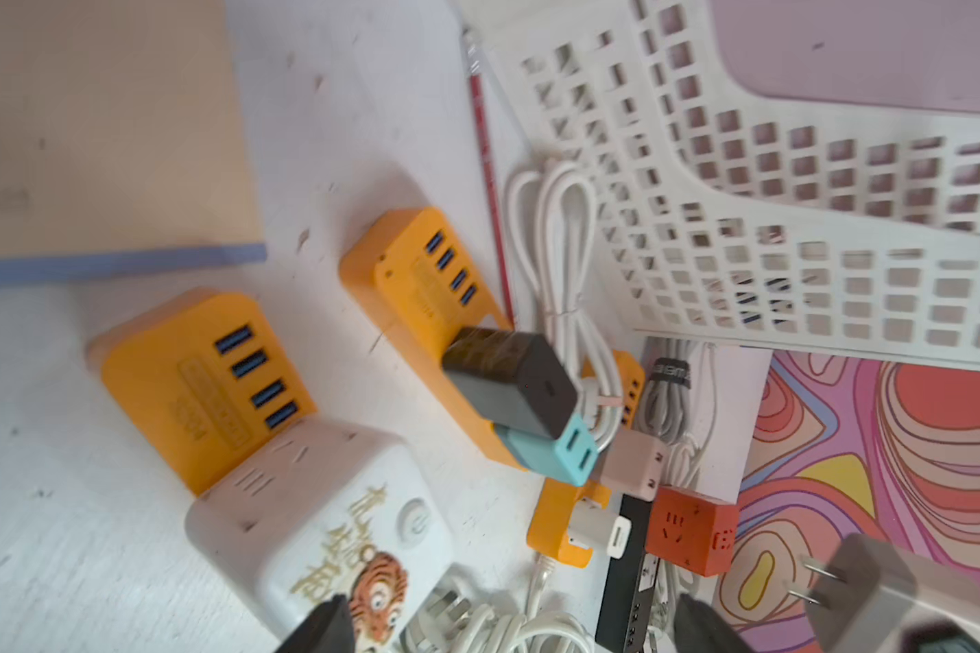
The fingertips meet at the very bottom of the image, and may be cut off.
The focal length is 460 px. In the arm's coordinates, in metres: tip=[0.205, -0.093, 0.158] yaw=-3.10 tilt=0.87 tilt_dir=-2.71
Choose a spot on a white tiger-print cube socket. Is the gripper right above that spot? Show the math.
White tiger-print cube socket: pixel (319, 527)
Where the gripper would land: (351, 522)
Gap right in the image ≈ -0.010 m
Gap up in the image ≈ 0.002 m
Image right, in the arm's axes = (cos(yaw), sin(yaw)) = (cos(-3.10), sin(-3.10)) = (-0.999, -0.042)
Image up, in the arm's axes = (-sin(yaw), cos(yaw)) = (0.042, -0.999)
Move = gap right × image right + gap up × image up = -0.010 × (-0.999, -0.042) + 0.002 × (0.042, -0.999) = (0.010, -0.002) m
Target = tip + move = (0.205, -0.093) + (0.010, -0.002) = (0.215, -0.095) m
Length of the move = √(0.010² + (-0.002)²) = 0.010 m
Lined up (within 0.02 m)? 0.010 < 0.02, so yes
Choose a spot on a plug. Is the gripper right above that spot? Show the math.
Plug: pixel (881, 599)
Where the gripper would land: (351, 522)
Gap right in the image ≈ 0.133 m
Gap up in the image ≈ -0.037 m
Image right, in the arm's axes = (cos(yaw), sin(yaw)) = (cos(-3.10), sin(-3.10)) = (-0.999, -0.042)
Image up, in the arm's axes = (-sin(yaw), cos(yaw)) = (0.042, -0.999)
Move = gap right × image right + gap up × image up = 0.133 × (-0.999, -0.042) + (-0.037) × (0.042, -0.999) = (-0.134, 0.031) m
Target = tip + move = (0.205, -0.093) + (-0.134, 0.031) = (0.071, -0.062) m
Length of the move = √((-0.134)² + 0.031²) = 0.138 m
Lined up (within 0.02 m)? 0.138 ≥ 0.02, so no
